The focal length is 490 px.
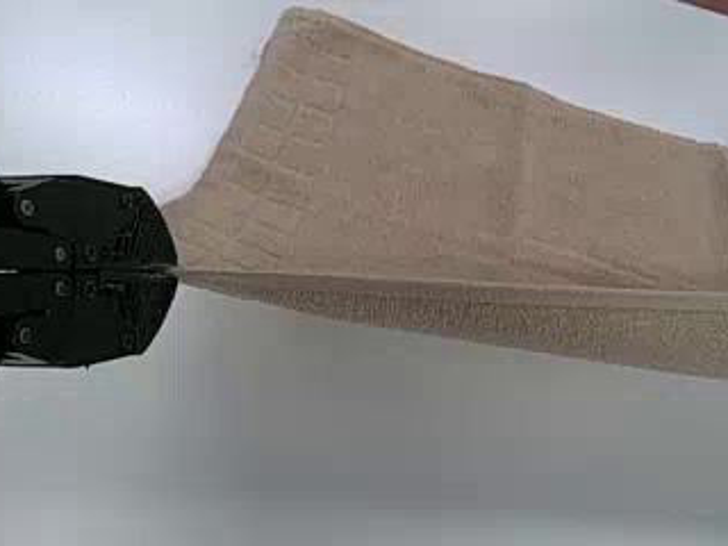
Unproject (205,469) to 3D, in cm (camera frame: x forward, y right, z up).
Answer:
(28.1, -9.2, -11.4)

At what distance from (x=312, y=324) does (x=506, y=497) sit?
0.545 ft

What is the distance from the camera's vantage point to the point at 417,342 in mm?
341

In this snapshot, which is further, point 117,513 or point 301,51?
point 301,51

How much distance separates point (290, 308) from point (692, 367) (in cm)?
30.5

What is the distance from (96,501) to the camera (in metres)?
0.266

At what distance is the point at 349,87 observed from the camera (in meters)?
0.400

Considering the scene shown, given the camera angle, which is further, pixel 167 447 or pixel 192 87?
pixel 192 87

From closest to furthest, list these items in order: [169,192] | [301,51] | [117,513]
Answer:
[117,513] → [169,192] → [301,51]

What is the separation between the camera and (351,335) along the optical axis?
33.3cm

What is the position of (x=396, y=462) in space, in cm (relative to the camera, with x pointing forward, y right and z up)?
(30.7, 2.0, -11.8)

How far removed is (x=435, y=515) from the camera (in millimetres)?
304

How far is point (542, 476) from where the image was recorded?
326 millimetres

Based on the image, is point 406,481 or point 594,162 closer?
point 406,481

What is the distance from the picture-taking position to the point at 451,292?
0.348 m

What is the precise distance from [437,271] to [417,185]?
0.072 m

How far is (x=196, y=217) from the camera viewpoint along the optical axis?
0.328 m

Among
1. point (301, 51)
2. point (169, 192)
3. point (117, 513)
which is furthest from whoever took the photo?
point (301, 51)

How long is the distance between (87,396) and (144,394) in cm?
3.2

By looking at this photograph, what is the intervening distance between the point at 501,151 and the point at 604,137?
0.105 m

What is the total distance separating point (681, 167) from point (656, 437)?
0.242 meters

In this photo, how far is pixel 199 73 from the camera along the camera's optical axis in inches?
14.40

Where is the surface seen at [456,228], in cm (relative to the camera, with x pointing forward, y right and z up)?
(37.3, 6.9, 3.3)
